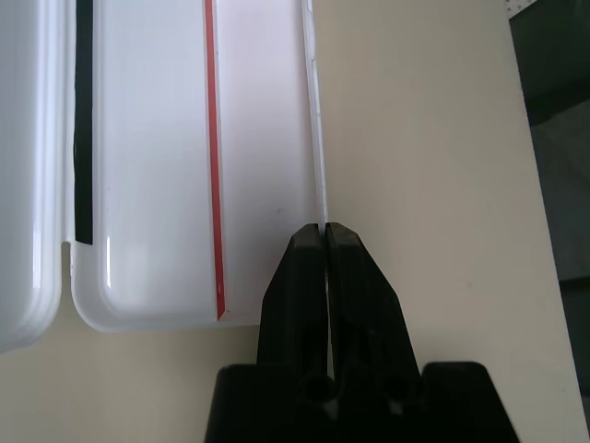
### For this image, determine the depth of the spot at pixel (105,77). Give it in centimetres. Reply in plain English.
Approximately 13.7 centimeters.

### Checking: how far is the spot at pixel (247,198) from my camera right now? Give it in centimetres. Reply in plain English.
Close to 13.9 centimeters.

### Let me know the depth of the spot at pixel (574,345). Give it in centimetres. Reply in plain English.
Close to 27.6 centimeters.

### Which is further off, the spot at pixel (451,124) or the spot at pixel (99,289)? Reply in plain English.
The spot at pixel (451,124), it's more distant.

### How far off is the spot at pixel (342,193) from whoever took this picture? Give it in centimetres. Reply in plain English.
Around 14.8 centimeters.

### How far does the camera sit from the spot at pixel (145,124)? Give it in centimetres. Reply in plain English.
Estimated at 13.7 centimeters.

